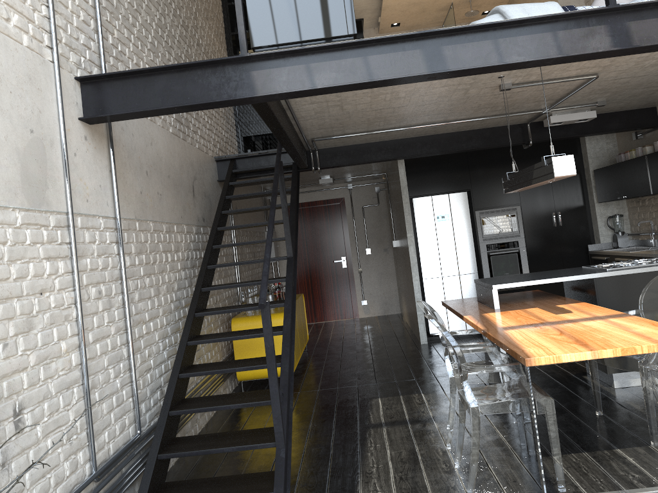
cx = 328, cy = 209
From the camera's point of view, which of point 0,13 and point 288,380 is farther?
point 288,380

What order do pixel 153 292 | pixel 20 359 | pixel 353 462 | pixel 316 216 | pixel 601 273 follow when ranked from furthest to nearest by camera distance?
1. pixel 316 216
2. pixel 601 273
3. pixel 153 292
4. pixel 353 462
5. pixel 20 359

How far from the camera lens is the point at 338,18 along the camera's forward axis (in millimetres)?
3209

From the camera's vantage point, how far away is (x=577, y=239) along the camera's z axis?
7.34 meters

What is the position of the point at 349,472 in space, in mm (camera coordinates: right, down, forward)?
(124, 1616, 3497)

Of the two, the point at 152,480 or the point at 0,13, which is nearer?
the point at 0,13

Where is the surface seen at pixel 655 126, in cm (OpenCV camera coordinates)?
(356, -90, 621)

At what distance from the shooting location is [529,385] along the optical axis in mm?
2851

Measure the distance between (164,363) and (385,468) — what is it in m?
1.69

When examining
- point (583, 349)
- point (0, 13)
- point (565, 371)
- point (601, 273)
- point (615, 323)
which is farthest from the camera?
point (565, 371)

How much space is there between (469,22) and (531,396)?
29.5ft

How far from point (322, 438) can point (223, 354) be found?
187cm

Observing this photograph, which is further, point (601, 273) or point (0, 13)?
point (601, 273)

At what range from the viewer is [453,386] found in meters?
3.67

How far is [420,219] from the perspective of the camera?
24.4 ft

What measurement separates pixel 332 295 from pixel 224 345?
15.6 feet

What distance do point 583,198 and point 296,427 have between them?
4944mm

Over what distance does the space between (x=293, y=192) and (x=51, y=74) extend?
2.90 m

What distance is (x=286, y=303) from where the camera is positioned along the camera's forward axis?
411cm

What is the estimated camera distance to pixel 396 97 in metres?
4.44

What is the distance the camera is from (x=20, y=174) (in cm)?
253

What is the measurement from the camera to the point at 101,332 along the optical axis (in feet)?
10.2

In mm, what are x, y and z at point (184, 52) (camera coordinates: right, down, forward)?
(-1432, -1563, 5646)
